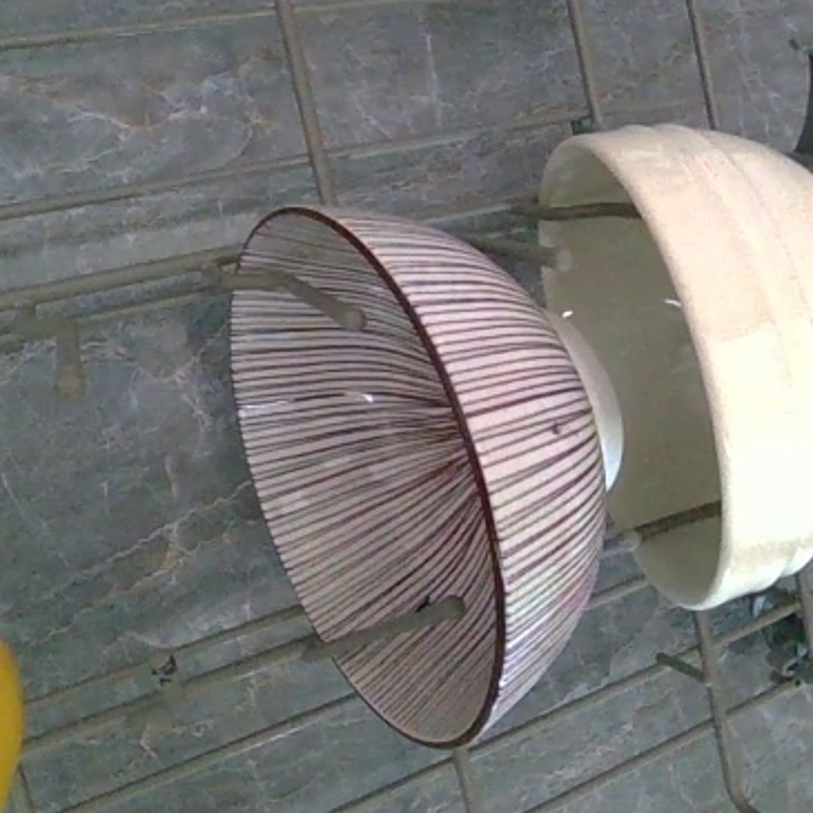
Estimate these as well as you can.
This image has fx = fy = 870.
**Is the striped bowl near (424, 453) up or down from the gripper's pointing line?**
In the end effector's frame, pointing straight at the striped bowl near (424, 453) requires the gripper to move down.

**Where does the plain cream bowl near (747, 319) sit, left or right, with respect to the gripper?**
From the hand's current position, the plain cream bowl near (747, 319) is to the right.

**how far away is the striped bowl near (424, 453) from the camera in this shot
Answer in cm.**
In this image, the depth of the striped bowl near (424, 453) is roughly 22.0 centimetres.

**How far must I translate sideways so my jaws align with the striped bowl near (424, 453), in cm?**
Centering the tool tip on the striped bowl near (424, 453) calls for a sideways translation of 0.4 centimetres left.

